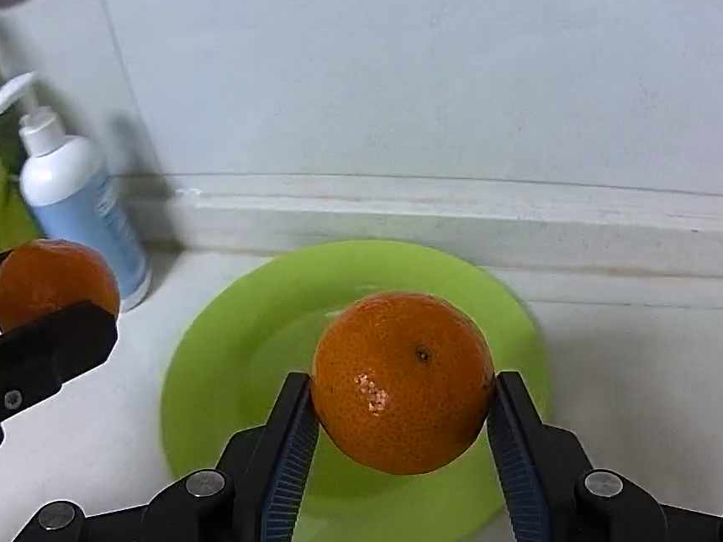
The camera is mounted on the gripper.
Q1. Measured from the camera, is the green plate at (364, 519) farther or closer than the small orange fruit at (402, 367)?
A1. farther

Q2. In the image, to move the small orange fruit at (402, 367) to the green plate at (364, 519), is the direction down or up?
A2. down

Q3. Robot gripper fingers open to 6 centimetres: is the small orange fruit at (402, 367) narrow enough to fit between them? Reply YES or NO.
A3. YES.

